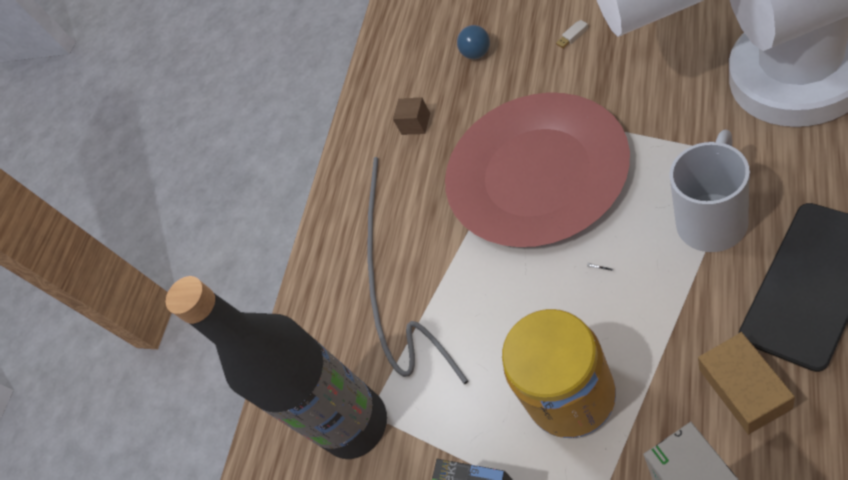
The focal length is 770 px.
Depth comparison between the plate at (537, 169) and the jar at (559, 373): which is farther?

The plate is deeper.

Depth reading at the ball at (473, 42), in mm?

It's 963 mm away.

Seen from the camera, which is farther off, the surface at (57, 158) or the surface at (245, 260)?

the surface at (57, 158)

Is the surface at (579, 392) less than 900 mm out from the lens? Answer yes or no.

yes

